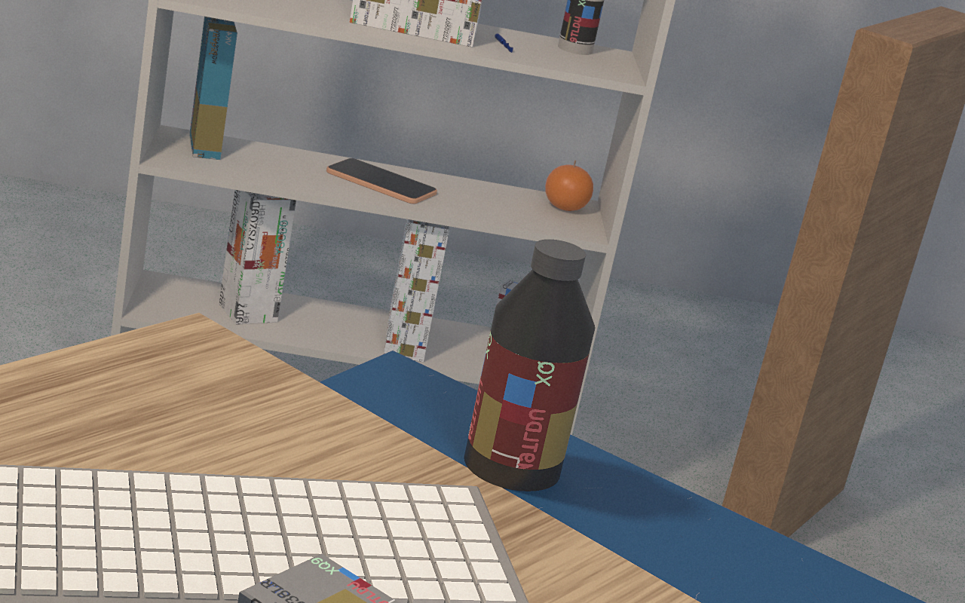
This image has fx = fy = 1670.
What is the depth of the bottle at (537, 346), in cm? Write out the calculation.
Real size ~ 15.0 cm
Opposite edges: (506, 487), (562, 241)
Apparent size = sqrt((562 - 506)**2 + (487 - 241)**2) = 252 px
Depth = focal length * real size / apparent size = 1670 * 15.0 / 252 = 99.4 cm
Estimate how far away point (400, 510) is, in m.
0.914
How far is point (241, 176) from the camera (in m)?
2.341
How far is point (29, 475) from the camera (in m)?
0.875
